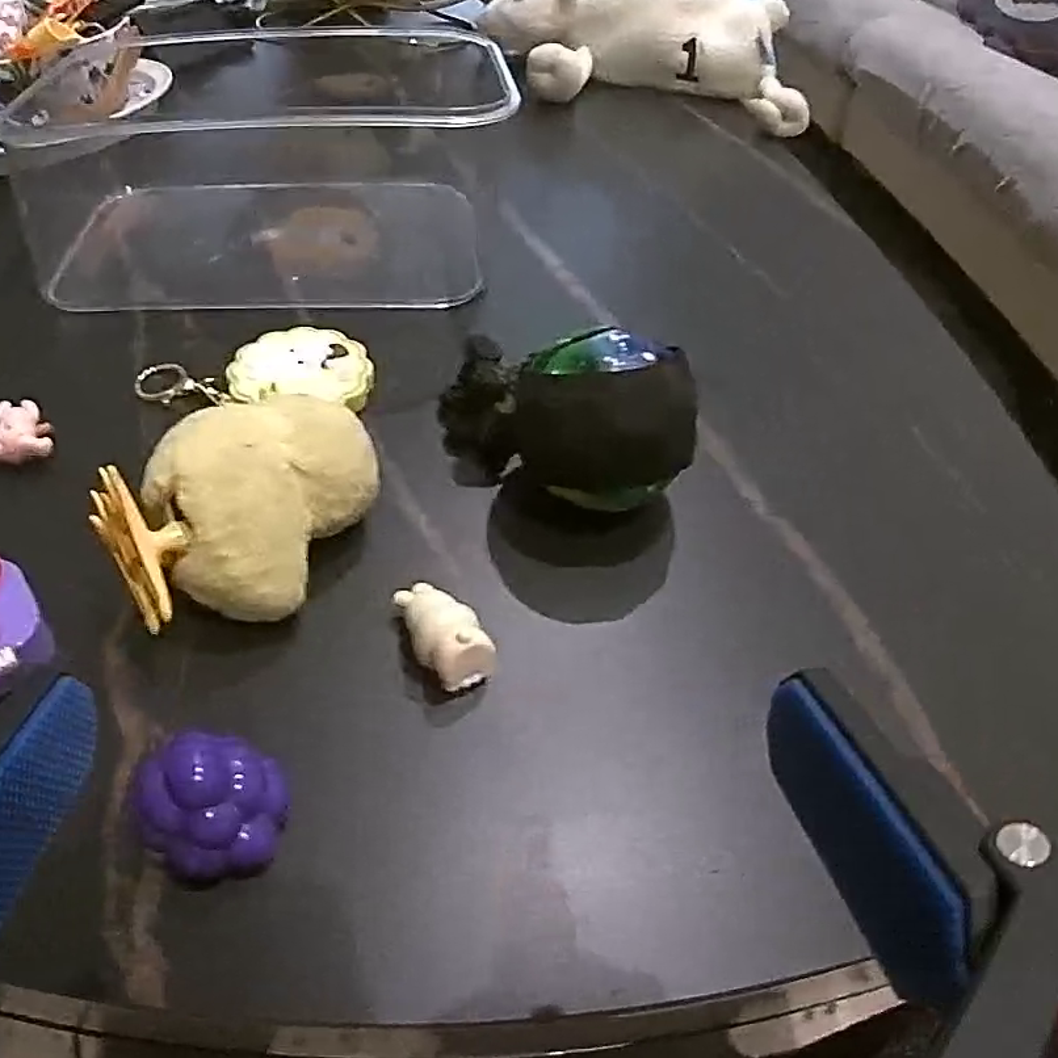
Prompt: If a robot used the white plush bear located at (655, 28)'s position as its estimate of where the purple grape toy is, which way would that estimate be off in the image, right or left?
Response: right

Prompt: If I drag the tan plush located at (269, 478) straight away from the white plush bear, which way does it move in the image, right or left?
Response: left

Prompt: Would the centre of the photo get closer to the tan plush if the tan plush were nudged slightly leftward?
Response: no

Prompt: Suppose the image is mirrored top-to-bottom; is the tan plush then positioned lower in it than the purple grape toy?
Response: yes

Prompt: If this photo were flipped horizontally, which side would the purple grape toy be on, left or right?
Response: right

